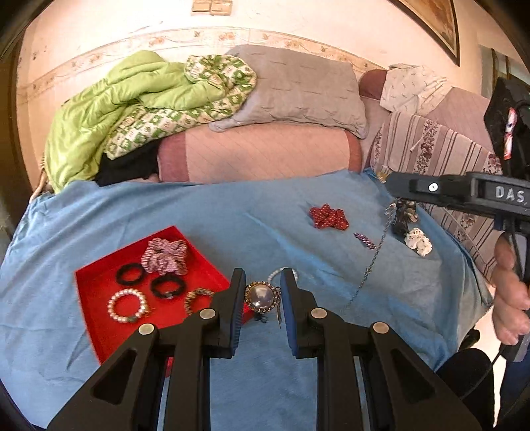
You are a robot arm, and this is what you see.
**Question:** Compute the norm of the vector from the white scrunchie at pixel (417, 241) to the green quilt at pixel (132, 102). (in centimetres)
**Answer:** 98.1

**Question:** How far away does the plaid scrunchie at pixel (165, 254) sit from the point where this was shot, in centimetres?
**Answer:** 32.3

